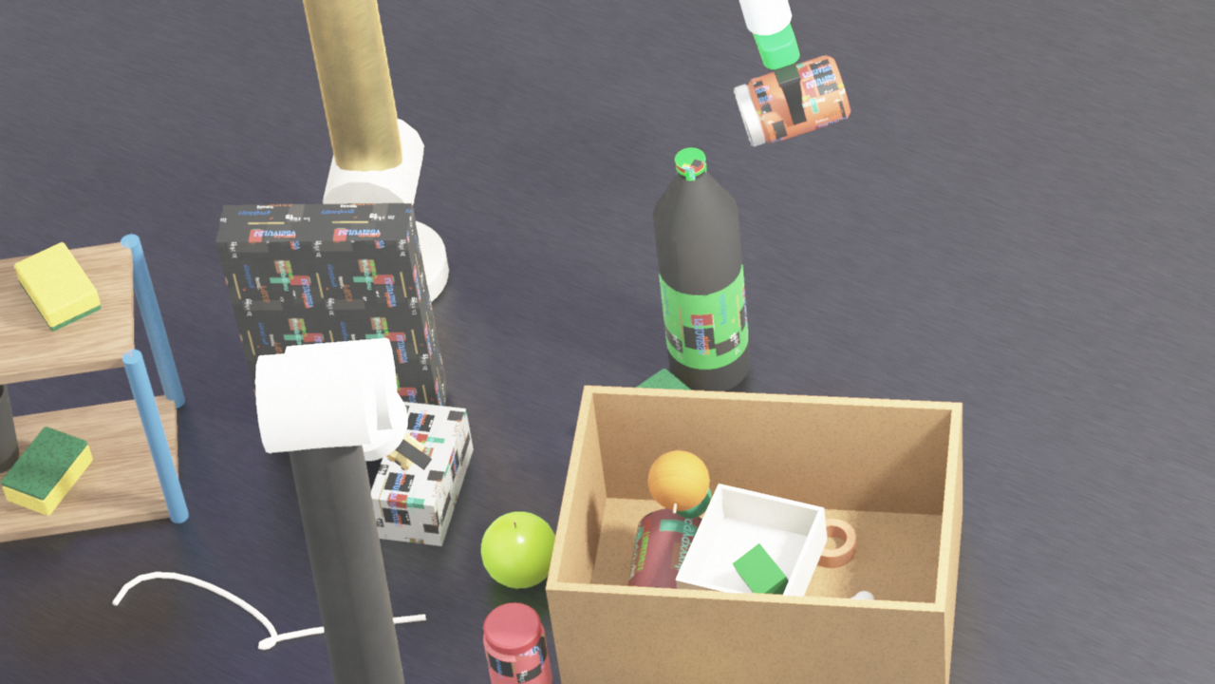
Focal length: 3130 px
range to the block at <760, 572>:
10.0ft.
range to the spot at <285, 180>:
12.0ft.
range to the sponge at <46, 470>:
10.9ft.
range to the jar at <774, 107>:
10.6ft.
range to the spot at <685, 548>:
10.3ft.
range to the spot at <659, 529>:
10.3ft.
